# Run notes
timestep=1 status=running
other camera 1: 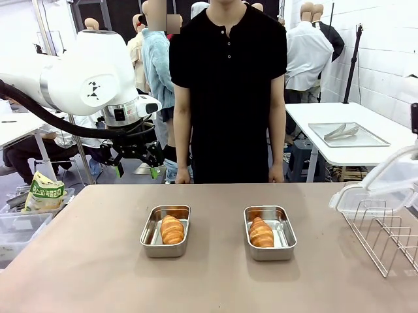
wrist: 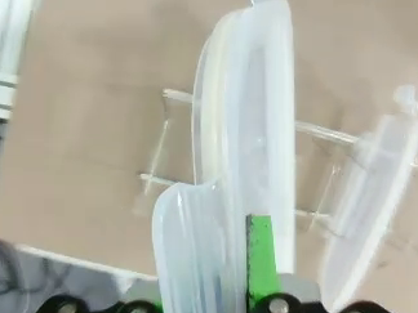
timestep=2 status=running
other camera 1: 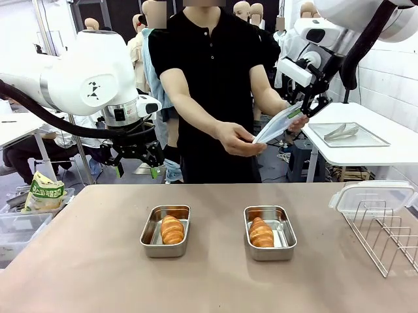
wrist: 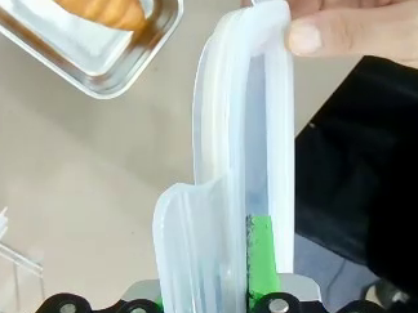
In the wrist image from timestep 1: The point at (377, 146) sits 439 millimetres from the camera.
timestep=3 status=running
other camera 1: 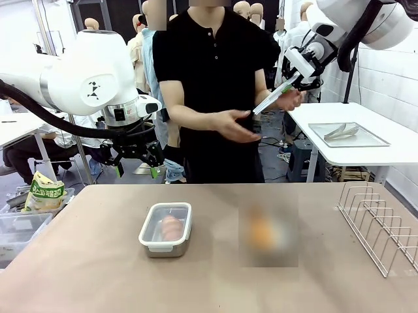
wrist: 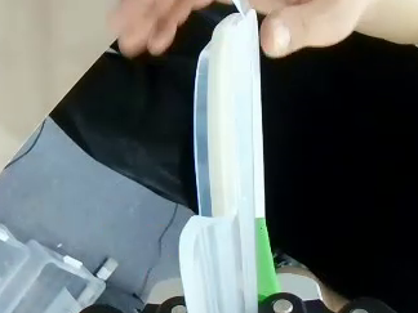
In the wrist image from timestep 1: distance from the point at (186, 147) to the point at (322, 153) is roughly 144 millimetres
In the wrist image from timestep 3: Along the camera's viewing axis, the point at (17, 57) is 479 millimetres out.
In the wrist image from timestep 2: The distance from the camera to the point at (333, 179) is 716 millimetres.
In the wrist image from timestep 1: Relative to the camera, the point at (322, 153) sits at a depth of 490 millimetres.
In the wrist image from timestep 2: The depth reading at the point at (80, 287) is 551 millimetres.
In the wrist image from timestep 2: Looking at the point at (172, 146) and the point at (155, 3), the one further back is the point at (172, 146).
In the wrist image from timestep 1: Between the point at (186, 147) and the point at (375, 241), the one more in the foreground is the point at (375, 241).
